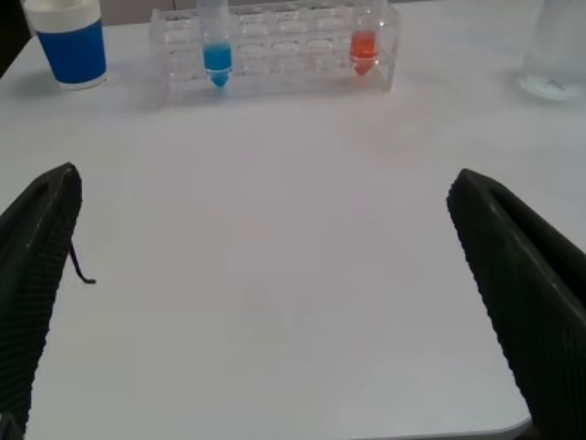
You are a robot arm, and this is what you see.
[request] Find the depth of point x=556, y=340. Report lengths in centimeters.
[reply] 8.5cm
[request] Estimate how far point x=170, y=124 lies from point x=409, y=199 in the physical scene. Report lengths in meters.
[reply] 0.226m
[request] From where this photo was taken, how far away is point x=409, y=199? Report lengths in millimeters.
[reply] 376mm
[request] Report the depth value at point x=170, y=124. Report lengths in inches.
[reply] 17.6in
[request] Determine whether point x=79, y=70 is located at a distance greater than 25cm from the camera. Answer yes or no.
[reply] yes
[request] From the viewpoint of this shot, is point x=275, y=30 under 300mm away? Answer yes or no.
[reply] no
